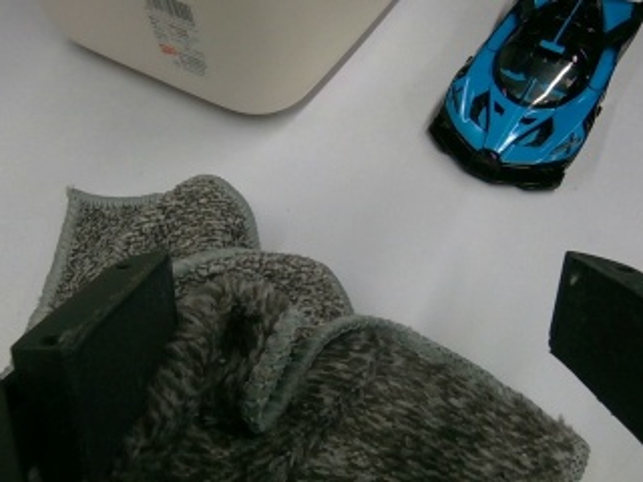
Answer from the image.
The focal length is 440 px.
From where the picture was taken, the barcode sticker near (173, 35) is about 18 cm away.
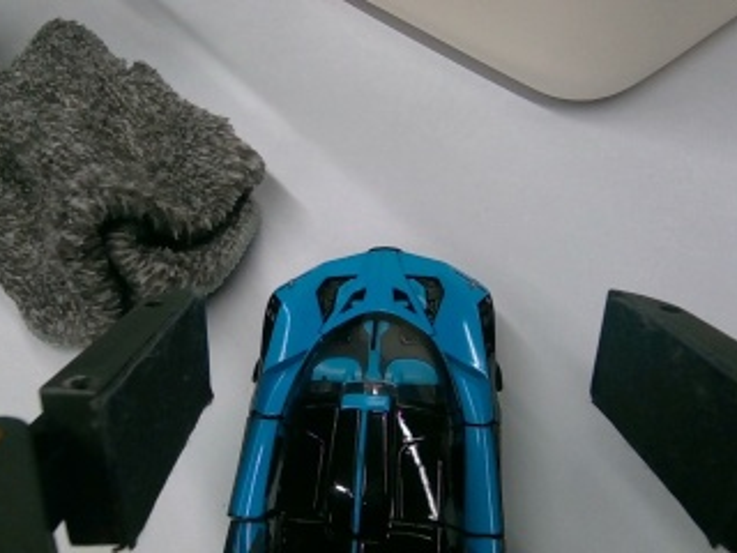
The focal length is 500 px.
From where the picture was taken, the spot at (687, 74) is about 23 cm away.
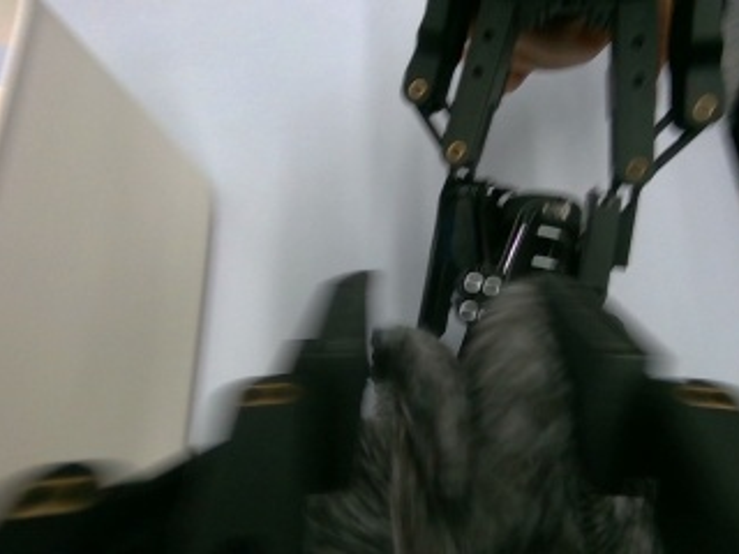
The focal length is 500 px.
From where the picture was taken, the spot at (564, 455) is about 8 cm away.
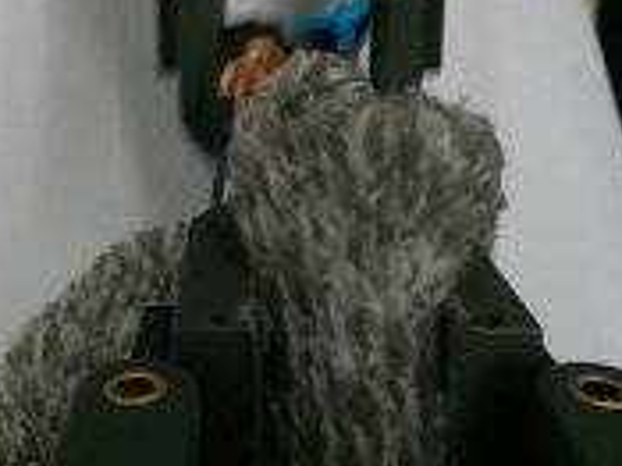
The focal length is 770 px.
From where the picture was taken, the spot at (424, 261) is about 8 cm away.
